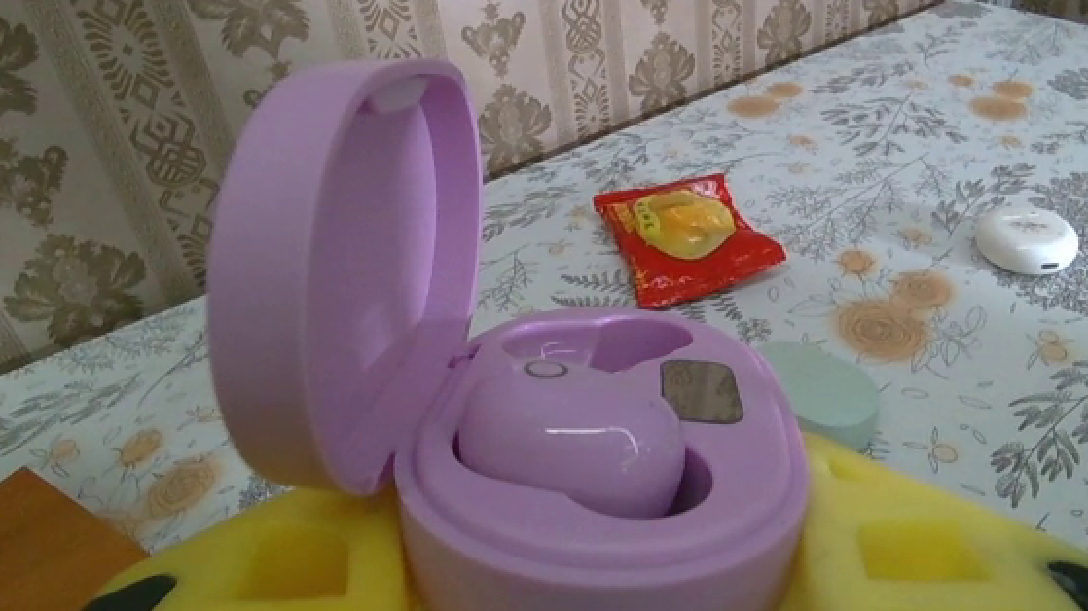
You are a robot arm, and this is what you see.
**Question:** In a right-to-left scan of the image, is the lilac charging case at (347, 362) met after or before the midpoint?
**Answer:** after

**Question:** If the left and right halves of the photo were swapped, would the part of the lilac charging case at (347, 362) end up in the right half?
**Answer:** yes

